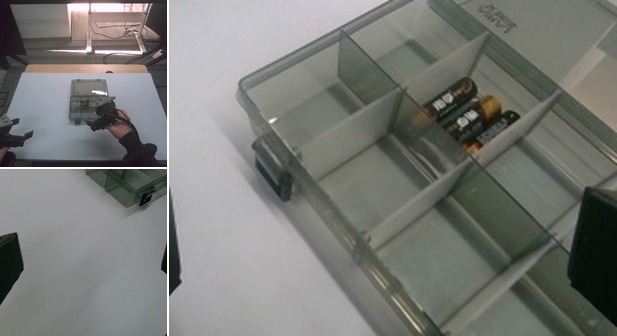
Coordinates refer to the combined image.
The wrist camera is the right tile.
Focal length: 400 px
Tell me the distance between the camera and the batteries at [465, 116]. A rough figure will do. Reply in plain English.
It's about 23 cm away.
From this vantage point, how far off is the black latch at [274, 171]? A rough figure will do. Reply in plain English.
The depth is 18 cm.
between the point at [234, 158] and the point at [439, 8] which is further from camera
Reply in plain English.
I think the point at [439, 8].
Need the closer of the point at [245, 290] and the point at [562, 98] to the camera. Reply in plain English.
I'd say the point at [245, 290].
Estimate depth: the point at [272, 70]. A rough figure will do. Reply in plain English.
I'd estimate 19 cm.
